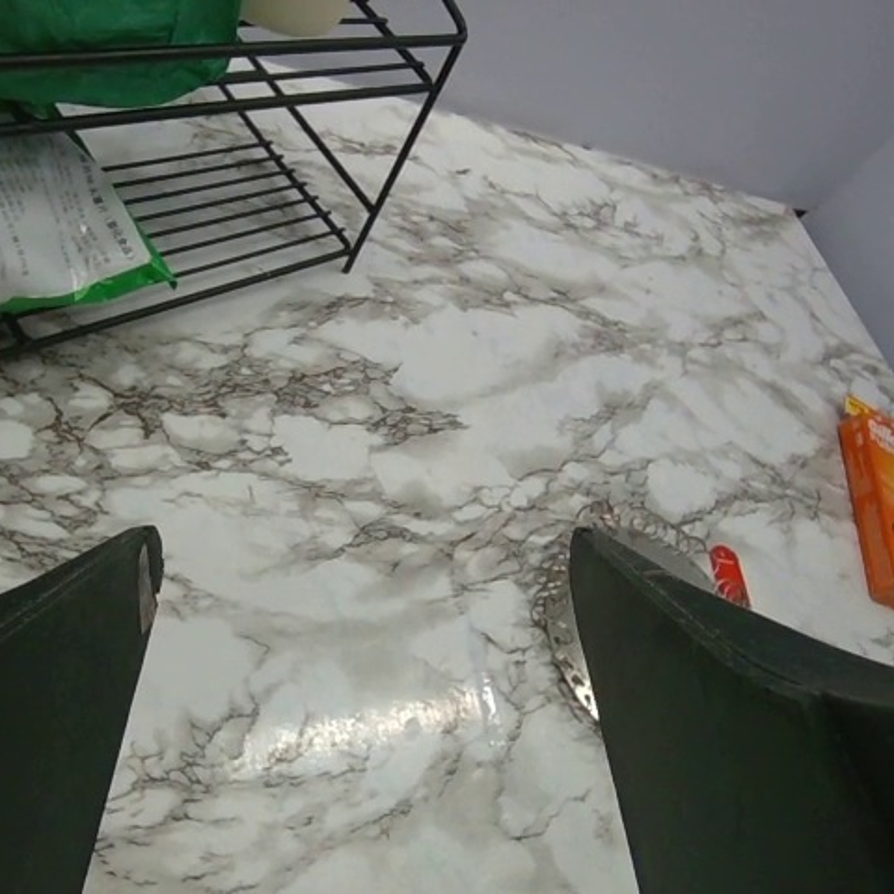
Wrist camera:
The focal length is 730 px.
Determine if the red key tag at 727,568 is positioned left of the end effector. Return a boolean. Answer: false
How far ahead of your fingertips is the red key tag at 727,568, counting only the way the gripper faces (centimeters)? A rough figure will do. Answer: 17 cm
